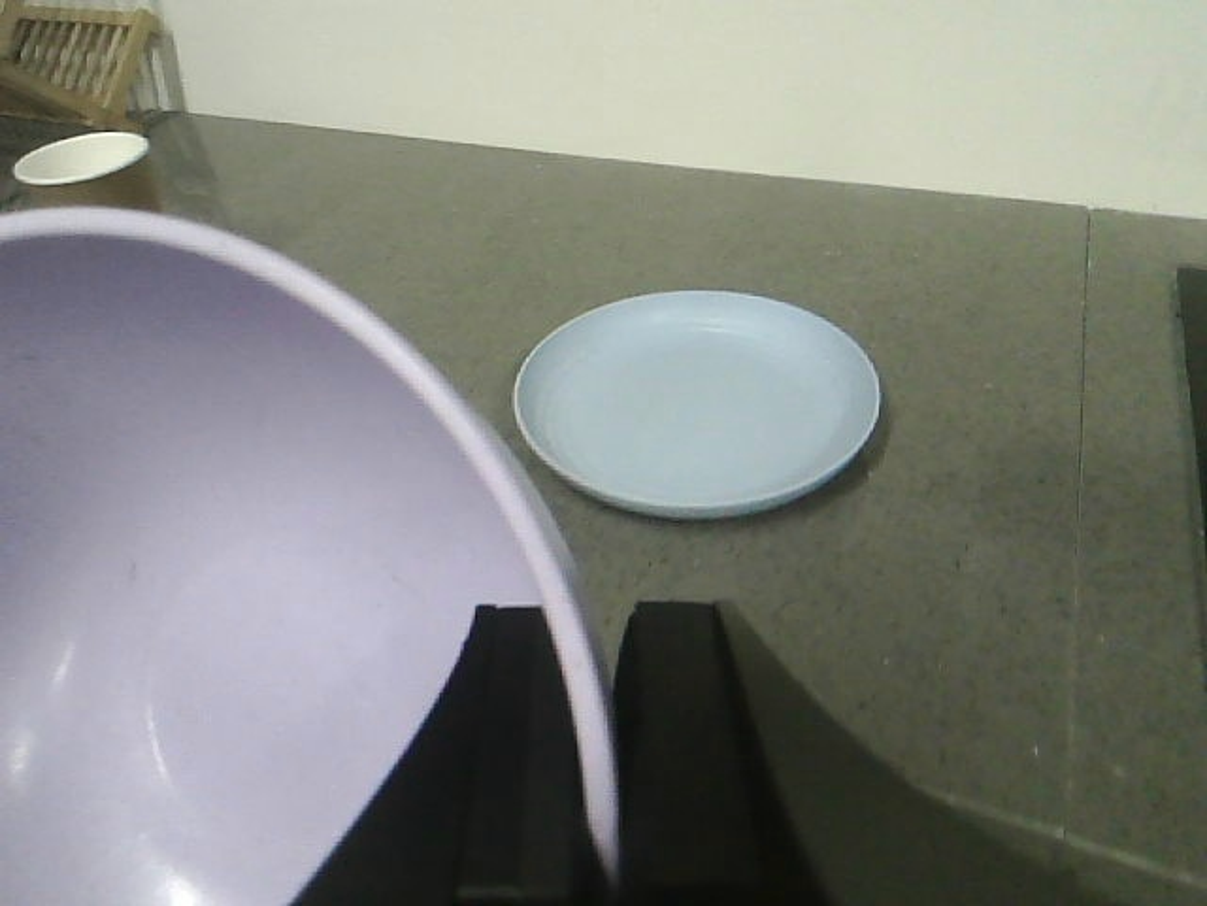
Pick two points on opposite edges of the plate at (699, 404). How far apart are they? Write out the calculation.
Physical size ≈ 22.0 cm
Endpoints: (513, 404), (877, 404)
Size in pixels = 877 - 513 = 364 px
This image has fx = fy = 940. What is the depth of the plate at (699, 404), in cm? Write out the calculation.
Distance = focal length · physical size / size in pixels = 940 · 22.0 / 364 = 56.8 cm
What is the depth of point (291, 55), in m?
1.054
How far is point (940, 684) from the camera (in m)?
0.431
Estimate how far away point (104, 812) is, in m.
0.152
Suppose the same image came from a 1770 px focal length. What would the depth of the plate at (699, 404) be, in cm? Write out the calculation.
Distance = focal length · physical size / size in pixels = 1770 · 22.0 / 364 = 107.0 cm
